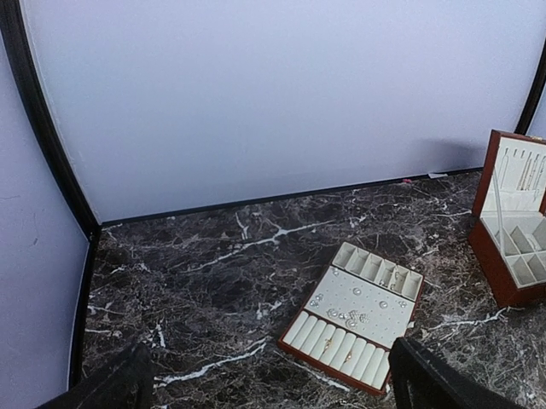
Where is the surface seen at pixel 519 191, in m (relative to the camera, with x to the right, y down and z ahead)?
(0.539, -0.030, 0.457)

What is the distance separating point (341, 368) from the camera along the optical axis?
12.74 inches

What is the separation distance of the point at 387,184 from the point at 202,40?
1.611ft

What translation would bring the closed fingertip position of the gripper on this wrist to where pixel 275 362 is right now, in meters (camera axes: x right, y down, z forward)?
(0.011, 0.156, 0.261)

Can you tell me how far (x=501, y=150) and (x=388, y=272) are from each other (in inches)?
12.50

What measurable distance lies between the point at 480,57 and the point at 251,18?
20.87 inches

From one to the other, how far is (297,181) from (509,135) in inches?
17.71

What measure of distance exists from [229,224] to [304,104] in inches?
10.22

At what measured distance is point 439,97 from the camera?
0.543 metres

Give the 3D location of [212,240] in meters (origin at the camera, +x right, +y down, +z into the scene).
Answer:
(-0.096, 0.063, 0.515)

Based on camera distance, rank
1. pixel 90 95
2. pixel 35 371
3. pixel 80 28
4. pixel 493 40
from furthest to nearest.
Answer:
1. pixel 493 40
2. pixel 90 95
3. pixel 80 28
4. pixel 35 371

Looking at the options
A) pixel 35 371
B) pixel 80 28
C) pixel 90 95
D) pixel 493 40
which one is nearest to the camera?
pixel 35 371

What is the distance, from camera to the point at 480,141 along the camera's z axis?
0.663 metres

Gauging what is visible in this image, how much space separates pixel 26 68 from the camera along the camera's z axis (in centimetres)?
31.0

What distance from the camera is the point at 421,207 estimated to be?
22.69 inches

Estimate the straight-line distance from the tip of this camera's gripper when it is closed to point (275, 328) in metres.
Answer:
0.323

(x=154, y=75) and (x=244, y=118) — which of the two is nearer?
(x=154, y=75)

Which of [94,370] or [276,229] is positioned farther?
[276,229]

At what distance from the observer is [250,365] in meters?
0.349

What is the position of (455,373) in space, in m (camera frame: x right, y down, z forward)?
(0.053, 0.047, 0.060)

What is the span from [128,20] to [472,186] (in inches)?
32.66

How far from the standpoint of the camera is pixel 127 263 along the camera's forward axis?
1.546 ft

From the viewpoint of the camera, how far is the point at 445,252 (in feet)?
1.582

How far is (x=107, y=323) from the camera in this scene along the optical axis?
0.385 meters

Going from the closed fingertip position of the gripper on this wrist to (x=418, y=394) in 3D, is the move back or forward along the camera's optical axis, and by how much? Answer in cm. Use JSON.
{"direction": "back", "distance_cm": 2.1}

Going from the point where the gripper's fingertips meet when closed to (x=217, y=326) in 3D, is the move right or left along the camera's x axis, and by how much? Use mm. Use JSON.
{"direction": "left", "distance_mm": 71}

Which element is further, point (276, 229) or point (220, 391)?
point (276, 229)
